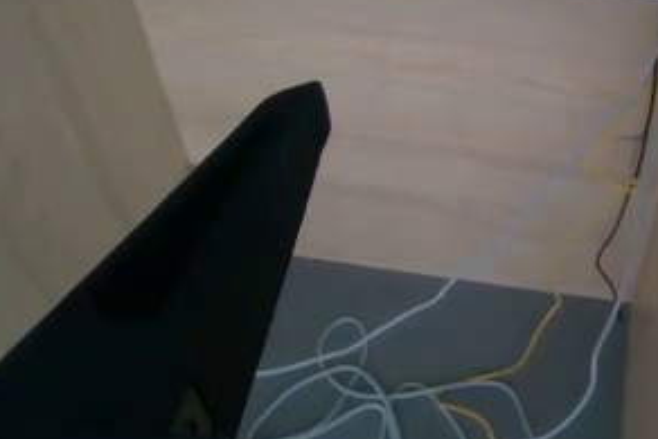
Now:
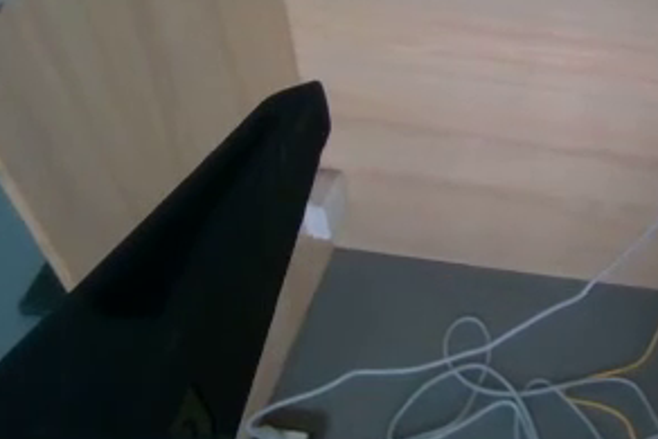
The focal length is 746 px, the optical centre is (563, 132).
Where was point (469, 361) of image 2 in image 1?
[340, 362]
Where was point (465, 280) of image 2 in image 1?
[348, 279]
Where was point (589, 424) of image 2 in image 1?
[457, 429]
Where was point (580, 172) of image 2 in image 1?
[450, 171]
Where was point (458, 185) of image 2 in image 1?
[331, 183]
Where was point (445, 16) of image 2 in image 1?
[291, 10]
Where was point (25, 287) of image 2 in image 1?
out of view
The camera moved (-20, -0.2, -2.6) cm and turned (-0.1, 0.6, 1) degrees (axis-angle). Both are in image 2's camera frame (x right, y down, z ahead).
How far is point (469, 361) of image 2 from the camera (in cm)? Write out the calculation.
In image 1: (340, 362)
Lens distortion: small
With the camera's turn undone = (340, 362) rotated by (0.1, -0.6, -1) degrees = (336, 365)
Parallax in x = 336 - 469 = -133 px
Pixels from centre = 336 - 563 = -227 px
Depth = (focal length · move right - pixels from centre · move ahead) / parallax = (746 · (-20) - (-227) · (-2.6)) / (-133) = (-14920 - 590.2) / (-133) = -15510.2 / (-133) = 116.6 cm
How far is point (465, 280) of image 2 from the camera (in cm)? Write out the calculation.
In image 1: (348, 279)
Lens distortion: small
With the camera's turn undone = (348, 279) rotated by (0.1, -0.6, -1) degrees = (342, 282)
Parallax in x = 342 - 465 = -123 px
Pixels from centre = 342 - 563 = -221 px
Depth = (focal length · move right - pixels from centre · move ahead) / parallax = (746 · (-20) - (-221) · (-2.6)) / (-123) = (-14920 - 574.6) / (-123) = -15494.6 / (-123) = 126.0 cm
